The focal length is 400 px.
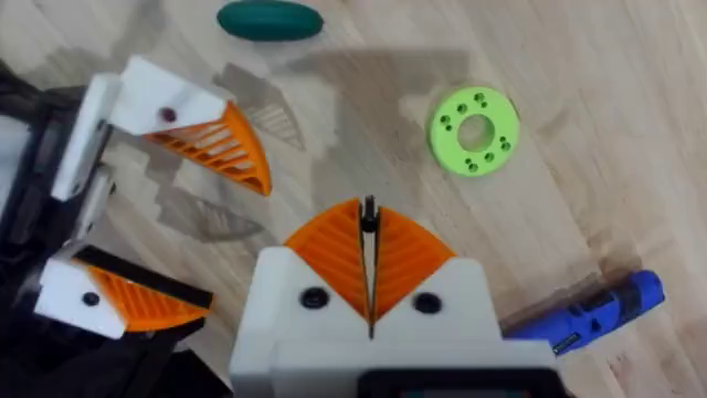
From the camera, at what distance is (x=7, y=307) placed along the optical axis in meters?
0.227

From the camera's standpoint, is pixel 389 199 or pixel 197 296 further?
pixel 389 199

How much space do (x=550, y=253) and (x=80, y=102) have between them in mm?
461

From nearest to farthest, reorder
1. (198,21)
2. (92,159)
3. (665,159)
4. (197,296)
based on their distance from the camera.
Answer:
(92,159) → (197,296) → (198,21) → (665,159)

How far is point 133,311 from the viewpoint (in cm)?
25.8

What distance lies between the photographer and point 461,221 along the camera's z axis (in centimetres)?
44.6

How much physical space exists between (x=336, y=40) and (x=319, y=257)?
0.275 metres

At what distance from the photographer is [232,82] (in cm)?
38.6

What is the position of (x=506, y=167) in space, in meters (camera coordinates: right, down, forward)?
(0.157, -0.027, 0.431)

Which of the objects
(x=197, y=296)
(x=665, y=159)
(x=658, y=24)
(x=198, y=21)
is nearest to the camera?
(x=197, y=296)

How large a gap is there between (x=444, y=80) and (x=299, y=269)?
0.994 feet

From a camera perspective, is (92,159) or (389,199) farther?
(389,199)

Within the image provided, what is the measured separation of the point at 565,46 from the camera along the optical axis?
1.307ft

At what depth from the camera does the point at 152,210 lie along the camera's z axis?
41.9cm

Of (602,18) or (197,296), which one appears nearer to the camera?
(197,296)

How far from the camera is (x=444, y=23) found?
38.4 centimetres

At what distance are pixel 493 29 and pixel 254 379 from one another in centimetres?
38.3

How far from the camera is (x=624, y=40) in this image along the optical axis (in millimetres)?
401

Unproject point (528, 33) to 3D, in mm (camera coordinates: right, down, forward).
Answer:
(165, -155, 392)

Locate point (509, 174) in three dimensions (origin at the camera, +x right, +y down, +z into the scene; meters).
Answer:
(0.162, -0.020, 0.433)

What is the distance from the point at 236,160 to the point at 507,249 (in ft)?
1.109

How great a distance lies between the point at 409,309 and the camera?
0.134 metres

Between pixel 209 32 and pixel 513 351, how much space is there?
37.0 cm
